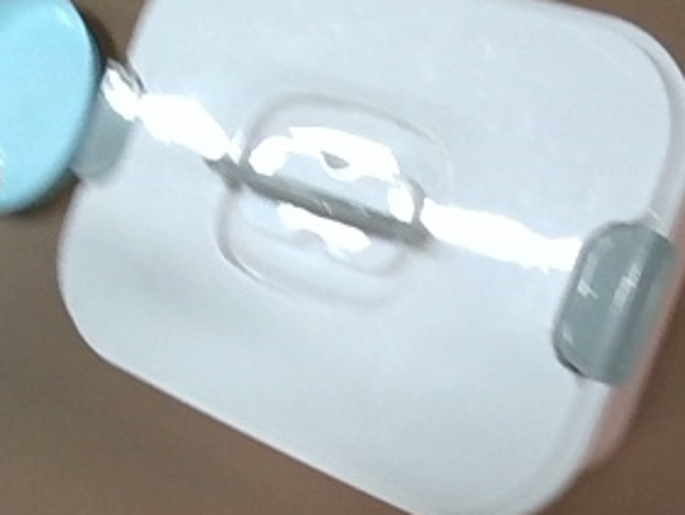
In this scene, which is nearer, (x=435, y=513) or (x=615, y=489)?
(x=435, y=513)

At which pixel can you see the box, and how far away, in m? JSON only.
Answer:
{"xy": [381, 228], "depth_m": 0.448}

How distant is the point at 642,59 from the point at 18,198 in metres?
0.562

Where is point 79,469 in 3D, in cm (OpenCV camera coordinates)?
(-19.4, 16.1, 73.7)

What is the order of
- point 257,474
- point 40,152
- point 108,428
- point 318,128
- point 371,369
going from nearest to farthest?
point 371,369, point 318,128, point 257,474, point 108,428, point 40,152

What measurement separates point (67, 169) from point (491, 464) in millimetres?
500

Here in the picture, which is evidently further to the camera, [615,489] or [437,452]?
[615,489]

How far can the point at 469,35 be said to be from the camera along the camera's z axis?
1.468ft

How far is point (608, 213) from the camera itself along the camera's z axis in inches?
15.28

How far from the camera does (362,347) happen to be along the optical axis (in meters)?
0.442

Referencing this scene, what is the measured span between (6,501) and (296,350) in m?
0.416

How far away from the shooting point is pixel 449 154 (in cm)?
43.9

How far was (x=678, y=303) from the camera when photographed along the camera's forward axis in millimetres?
516

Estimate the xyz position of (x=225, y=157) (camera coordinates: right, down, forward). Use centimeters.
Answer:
(-5.7, -4.9, 50.8)

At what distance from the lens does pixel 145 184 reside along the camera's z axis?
534mm

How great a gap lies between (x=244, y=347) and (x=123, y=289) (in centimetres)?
8.6

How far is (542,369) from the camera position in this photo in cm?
38.9

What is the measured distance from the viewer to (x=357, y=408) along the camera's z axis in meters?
0.437
